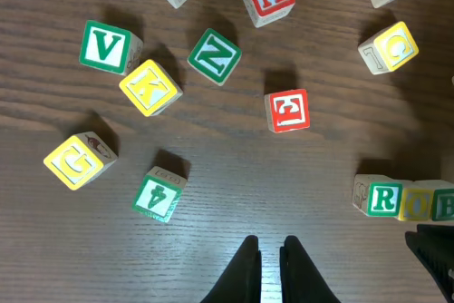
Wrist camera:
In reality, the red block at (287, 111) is 0.032 metres wide.
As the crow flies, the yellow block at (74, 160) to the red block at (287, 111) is 0.159 metres.
